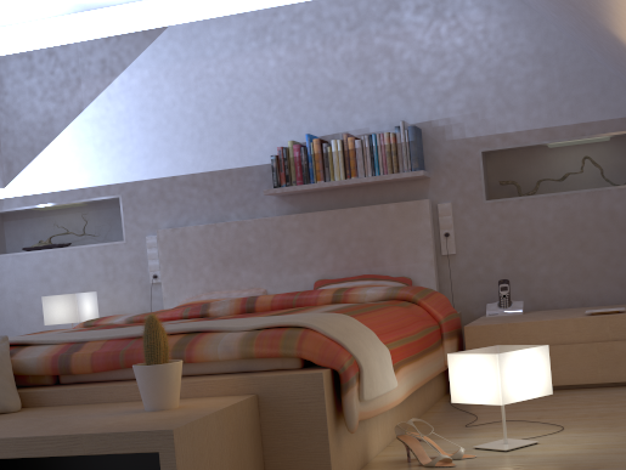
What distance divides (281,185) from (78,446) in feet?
11.9

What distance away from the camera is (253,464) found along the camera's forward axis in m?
3.10

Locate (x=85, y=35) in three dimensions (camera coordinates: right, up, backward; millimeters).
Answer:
(-1403, 1226, -6695)

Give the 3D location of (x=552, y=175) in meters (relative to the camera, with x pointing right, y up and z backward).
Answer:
(1.36, 0.33, -6.23)

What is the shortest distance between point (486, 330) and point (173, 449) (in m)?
2.77

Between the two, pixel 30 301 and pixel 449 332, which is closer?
pixel 449 332

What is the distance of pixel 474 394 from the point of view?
3581 mm

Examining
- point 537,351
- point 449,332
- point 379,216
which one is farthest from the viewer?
point 379,216

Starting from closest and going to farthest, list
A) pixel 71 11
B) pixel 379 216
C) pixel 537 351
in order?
pixel 537 351
pixel 379 216
pixel 71 11

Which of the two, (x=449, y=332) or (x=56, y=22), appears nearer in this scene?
(x=449, y=332)

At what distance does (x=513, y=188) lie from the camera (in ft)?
20.6

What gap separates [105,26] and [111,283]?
1.58 m

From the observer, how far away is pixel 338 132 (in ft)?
20.5

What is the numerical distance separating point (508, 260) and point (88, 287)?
2583 millimetres

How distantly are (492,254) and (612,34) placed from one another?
1.60m

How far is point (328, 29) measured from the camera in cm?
628

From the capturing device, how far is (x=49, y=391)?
3.38m

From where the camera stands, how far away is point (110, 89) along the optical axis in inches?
262

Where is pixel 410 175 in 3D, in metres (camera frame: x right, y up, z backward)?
(0.53, 0.32, -5.92)

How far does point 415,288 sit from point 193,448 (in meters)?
2.59

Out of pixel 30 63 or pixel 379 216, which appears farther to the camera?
pixel 30 63

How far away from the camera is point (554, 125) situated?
5.94 meters

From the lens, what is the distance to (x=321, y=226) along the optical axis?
618cm
